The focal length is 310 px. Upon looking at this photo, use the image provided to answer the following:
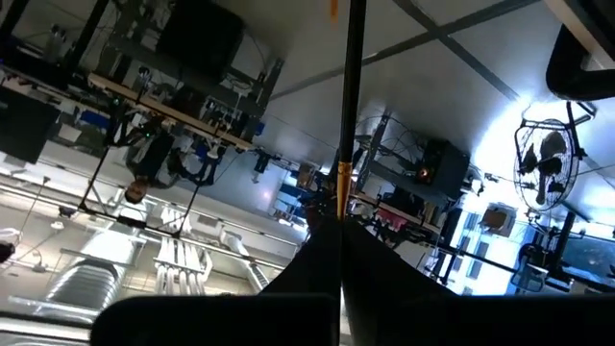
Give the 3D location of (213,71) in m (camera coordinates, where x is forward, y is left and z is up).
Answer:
(2.193, 0.682, 0.737)

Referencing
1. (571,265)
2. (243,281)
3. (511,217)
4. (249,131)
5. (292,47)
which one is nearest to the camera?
(292,47)

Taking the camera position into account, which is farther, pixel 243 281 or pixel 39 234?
pixel 243 281

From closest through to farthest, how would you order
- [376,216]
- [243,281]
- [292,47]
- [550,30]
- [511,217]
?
[550,30]
[292,47]
[376,216]
[511,217]
[243,281]

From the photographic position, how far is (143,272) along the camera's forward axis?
12.055ft

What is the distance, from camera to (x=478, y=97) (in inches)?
81.86

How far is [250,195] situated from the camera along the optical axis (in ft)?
15.721

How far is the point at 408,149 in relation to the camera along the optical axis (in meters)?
3.316

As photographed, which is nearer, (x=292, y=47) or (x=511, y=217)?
(x=292, y=47)

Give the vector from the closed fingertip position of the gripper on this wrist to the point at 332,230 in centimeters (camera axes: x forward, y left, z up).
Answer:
(-1.6, 0.4, 0.3)

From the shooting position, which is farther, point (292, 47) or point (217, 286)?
point (217, 286)

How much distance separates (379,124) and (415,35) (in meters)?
1.442

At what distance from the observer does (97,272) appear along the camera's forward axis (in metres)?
2.913

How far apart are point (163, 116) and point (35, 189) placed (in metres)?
2.273

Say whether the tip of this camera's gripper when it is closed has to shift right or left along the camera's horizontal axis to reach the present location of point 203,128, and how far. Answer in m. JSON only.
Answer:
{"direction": "left", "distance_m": 0.829}

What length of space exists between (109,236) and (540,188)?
13.819 feet

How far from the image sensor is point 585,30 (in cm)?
23.7

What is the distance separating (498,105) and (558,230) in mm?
2732

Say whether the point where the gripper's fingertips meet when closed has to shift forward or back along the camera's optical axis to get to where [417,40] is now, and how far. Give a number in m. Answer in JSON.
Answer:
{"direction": "forward", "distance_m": 1.633}

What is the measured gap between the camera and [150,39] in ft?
7.837

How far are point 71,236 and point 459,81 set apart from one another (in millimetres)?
4188

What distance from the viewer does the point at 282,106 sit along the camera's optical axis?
3.820 metres

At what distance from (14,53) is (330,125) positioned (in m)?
2.866

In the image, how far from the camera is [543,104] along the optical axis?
73.78 inches

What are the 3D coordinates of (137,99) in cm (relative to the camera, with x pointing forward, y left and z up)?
(219.5, 122.4, 54.3)

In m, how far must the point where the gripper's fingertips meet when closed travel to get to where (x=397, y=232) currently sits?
3.571

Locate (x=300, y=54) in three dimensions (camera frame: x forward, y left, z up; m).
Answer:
(2.408, 0.077, 0.942)
